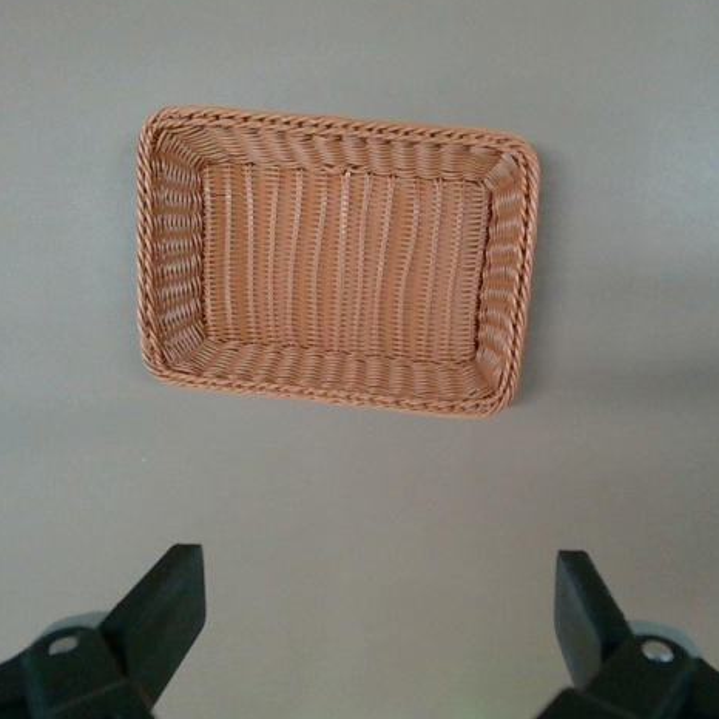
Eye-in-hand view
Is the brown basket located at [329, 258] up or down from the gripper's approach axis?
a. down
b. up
b
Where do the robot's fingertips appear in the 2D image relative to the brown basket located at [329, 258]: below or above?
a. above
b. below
b
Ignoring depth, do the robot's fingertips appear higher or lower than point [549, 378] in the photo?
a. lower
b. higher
a
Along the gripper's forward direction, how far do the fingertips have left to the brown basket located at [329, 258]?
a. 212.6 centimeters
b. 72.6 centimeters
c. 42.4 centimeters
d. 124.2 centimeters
c
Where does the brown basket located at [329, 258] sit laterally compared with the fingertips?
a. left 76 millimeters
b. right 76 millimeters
a
